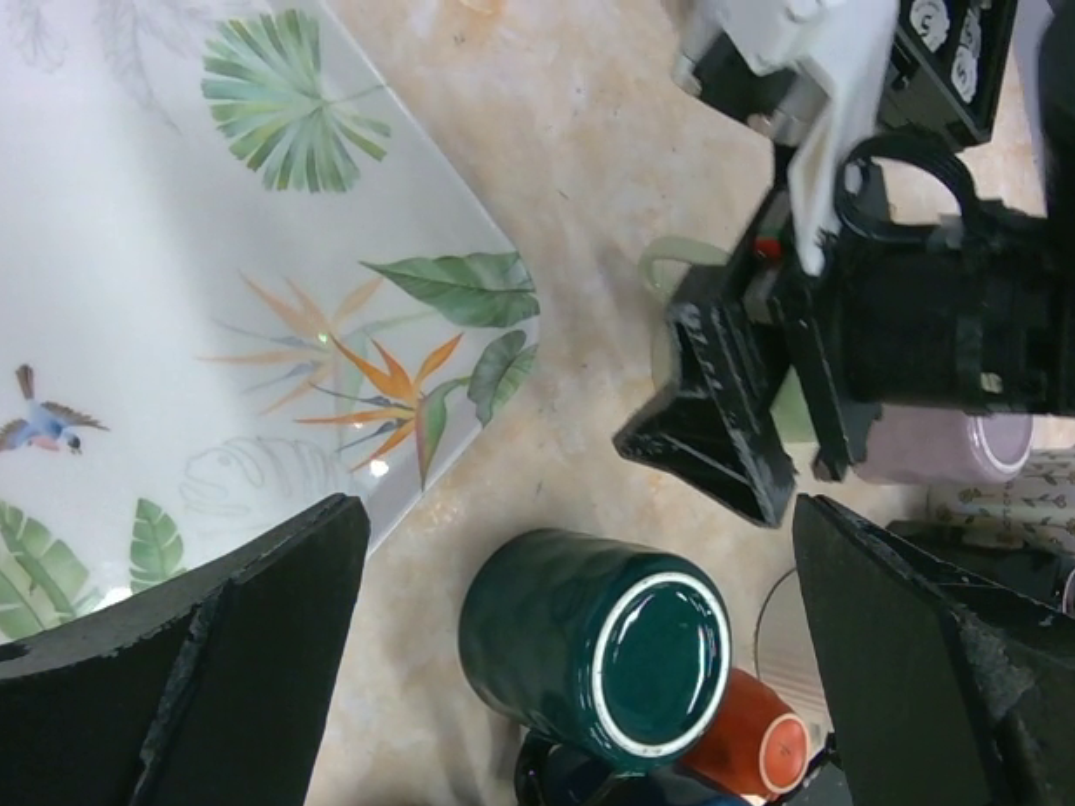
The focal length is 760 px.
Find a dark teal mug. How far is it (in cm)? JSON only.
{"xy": [593, 643], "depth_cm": 26.8}
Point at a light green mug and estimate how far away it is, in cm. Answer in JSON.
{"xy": [669, 244], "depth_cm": 40.8}
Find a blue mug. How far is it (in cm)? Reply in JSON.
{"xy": [577, 796], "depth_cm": 31.6}
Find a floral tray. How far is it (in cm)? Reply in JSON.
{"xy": [182, 314], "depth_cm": 26.7}
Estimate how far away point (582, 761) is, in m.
0.324
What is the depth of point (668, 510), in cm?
40.2
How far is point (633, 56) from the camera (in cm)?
40.1
